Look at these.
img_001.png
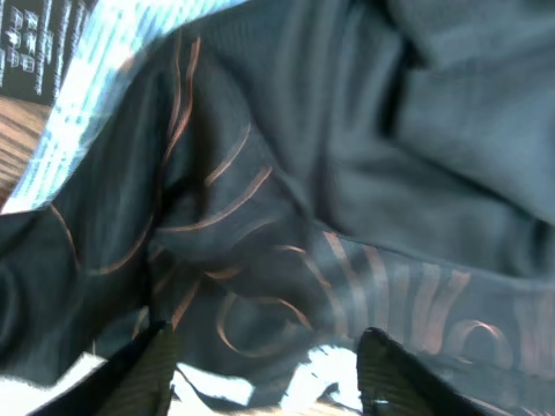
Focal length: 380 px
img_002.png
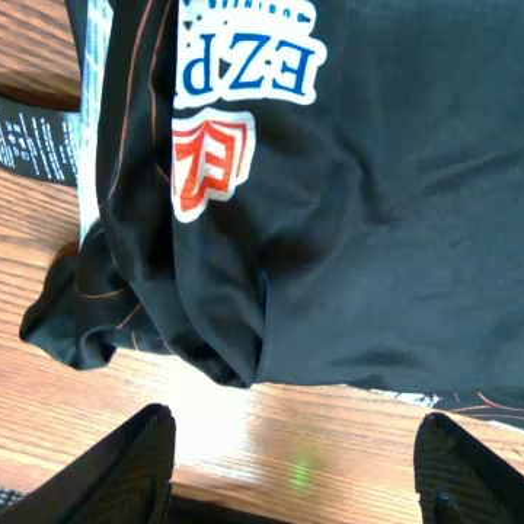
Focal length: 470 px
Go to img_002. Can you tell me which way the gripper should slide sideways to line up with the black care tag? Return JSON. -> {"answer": "left"}
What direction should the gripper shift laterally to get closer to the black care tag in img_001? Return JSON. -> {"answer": "left"}
